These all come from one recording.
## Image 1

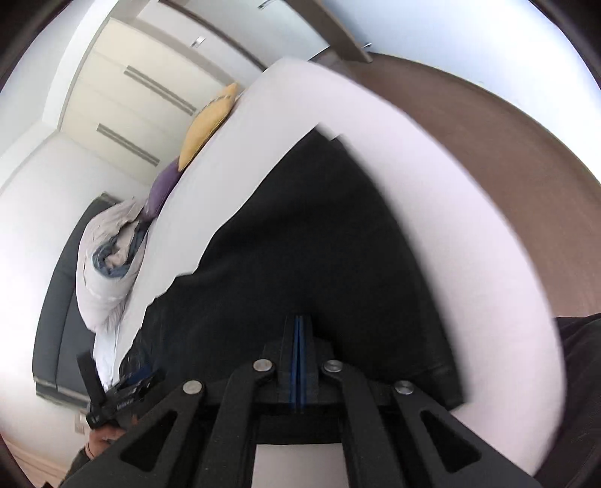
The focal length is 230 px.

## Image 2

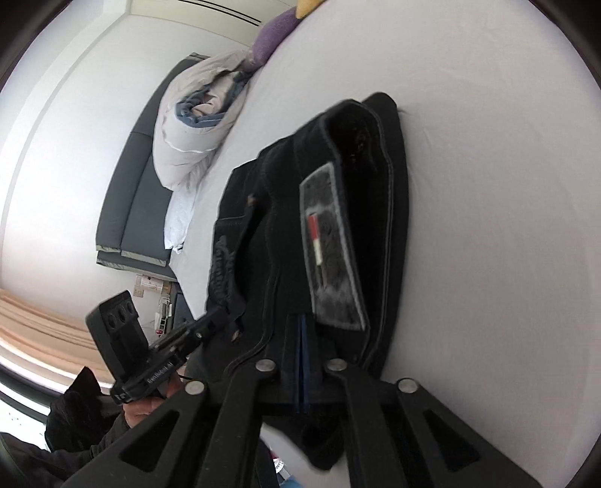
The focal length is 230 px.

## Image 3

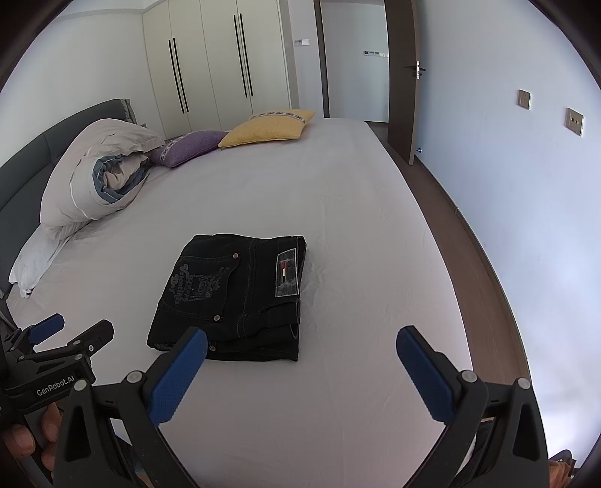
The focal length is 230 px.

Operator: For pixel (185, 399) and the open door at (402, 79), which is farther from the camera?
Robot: the open door at (402, 79)
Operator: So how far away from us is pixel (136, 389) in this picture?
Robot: about 5.6 cm
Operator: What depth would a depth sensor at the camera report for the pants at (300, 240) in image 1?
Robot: about 15.0 cm
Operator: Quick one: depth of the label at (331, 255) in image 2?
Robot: about 11.2 cm
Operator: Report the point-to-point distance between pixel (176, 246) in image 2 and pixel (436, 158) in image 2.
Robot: about 122.2 cm
